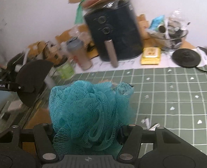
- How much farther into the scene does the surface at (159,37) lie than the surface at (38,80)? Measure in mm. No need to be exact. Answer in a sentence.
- Relative to the surface at (38,80), the surface at (159,37) is further back by 264 millimeters.
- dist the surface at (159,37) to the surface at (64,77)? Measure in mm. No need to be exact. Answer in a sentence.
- distance from the surface at (159,37) to the surface at (64,77) is roughly 542 millimeters
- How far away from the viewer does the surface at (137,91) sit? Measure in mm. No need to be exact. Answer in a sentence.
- Seen from the camera, the surface at (137,91) lies at a depth of 498 millimeters.
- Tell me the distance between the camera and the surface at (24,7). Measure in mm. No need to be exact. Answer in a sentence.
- The depth of the surface at (24,7) is 998 millimeters.
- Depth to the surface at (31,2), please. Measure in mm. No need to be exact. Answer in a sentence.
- Measured from the camera, the surface at (31,2) is 947 millimeters away.
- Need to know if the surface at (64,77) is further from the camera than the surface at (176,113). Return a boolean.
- true
